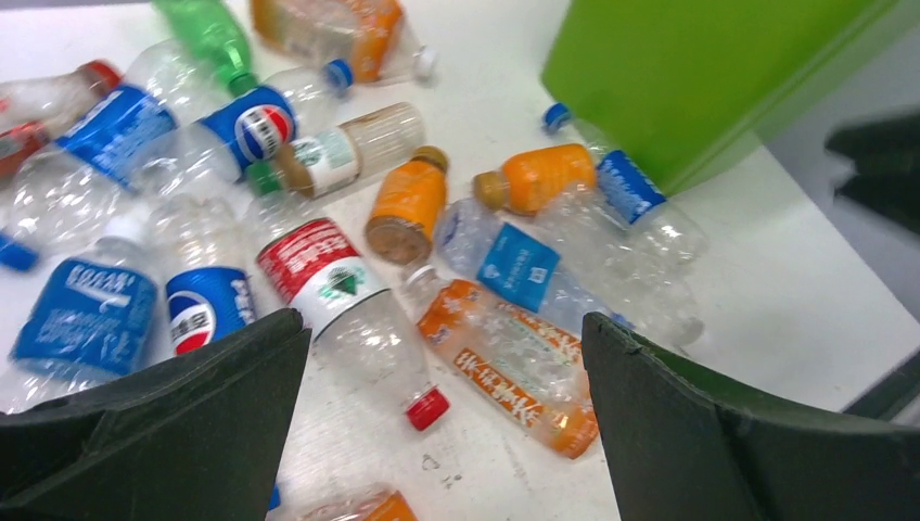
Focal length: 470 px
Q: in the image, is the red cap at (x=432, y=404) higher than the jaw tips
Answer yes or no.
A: No
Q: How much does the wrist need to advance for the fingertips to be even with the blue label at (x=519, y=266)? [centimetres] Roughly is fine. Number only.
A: 19
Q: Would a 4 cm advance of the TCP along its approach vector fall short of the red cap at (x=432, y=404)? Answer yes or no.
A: Yes
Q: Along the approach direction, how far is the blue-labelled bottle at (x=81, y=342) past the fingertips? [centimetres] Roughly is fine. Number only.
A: 6
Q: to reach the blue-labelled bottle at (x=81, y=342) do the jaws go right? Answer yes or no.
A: No
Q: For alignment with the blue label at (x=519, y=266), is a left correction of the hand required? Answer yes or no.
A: No
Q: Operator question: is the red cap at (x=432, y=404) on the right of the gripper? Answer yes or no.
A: No
